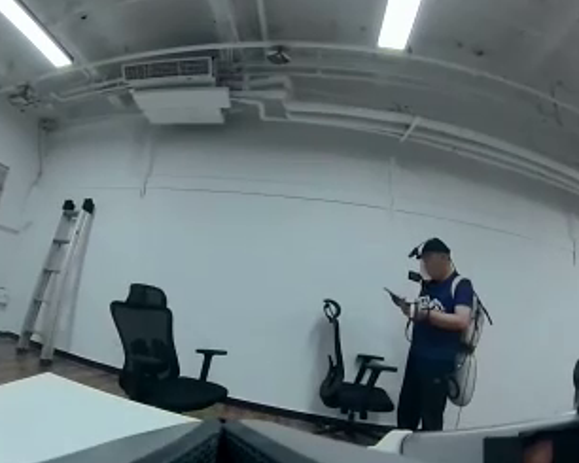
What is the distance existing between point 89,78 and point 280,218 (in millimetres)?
2571

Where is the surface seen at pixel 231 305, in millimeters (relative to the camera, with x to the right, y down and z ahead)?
(-522, 681, 2549)

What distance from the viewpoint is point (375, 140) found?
10.068 ft

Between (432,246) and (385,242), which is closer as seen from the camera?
(432,246)

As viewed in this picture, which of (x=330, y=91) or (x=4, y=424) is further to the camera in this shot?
(x=330, y=91)

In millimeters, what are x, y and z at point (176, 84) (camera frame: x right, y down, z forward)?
(-957, -1398, 2418)

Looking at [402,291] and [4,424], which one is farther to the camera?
[402,291]

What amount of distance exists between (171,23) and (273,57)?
1.149 meters

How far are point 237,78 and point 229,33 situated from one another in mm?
413

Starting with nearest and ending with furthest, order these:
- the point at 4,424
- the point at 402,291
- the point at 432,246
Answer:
the point at 4,424
the point at 432,246
the point at 402,291

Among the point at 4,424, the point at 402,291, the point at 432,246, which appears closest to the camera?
the point at 4,424

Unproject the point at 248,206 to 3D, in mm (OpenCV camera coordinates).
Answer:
(-392, -248, 2827)

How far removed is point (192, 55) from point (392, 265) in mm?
2686

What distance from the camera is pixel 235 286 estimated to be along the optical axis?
8.532 ft

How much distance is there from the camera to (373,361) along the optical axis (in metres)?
2.397

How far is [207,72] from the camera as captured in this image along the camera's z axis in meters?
2.274

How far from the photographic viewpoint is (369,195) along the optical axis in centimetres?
288.9

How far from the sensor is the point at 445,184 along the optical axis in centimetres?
294.9

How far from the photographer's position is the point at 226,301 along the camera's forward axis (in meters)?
2.555

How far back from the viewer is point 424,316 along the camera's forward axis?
1.732 metres

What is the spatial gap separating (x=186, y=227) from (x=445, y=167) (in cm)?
274.9

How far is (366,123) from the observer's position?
8.460 ft

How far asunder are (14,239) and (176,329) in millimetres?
2521
